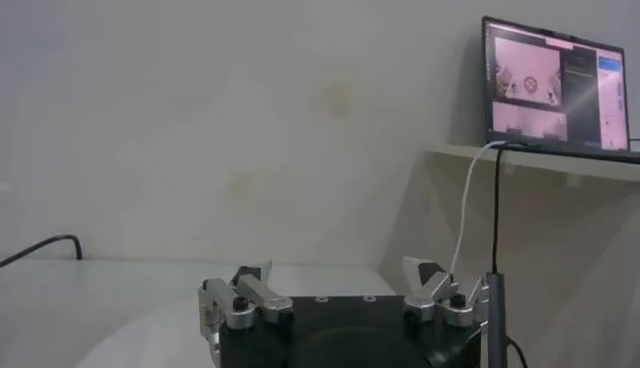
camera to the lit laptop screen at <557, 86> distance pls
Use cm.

approximately 68.1 cm

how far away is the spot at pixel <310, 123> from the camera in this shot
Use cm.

approximately 60.1 cm

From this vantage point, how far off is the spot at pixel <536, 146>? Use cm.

approximately 50.8 cm

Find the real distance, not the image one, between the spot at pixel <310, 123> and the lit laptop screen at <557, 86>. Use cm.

approximately 52.3 cm

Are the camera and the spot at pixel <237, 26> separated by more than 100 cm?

no

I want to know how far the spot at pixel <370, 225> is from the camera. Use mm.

approximately 660 mm

